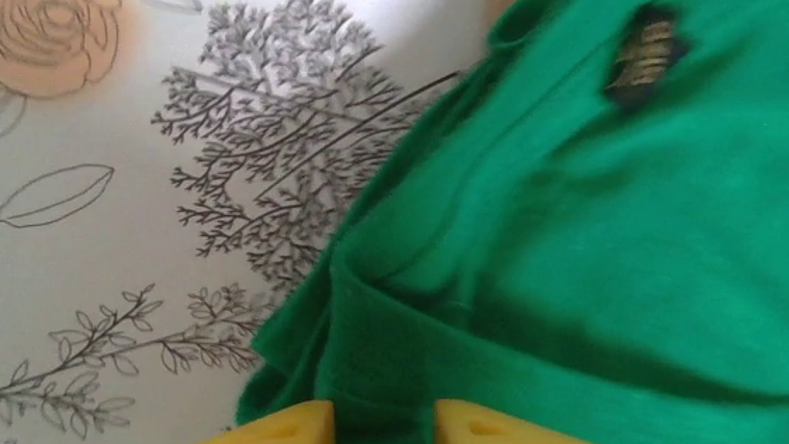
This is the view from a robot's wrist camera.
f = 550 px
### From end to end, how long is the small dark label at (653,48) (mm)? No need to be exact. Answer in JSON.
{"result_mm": 21}

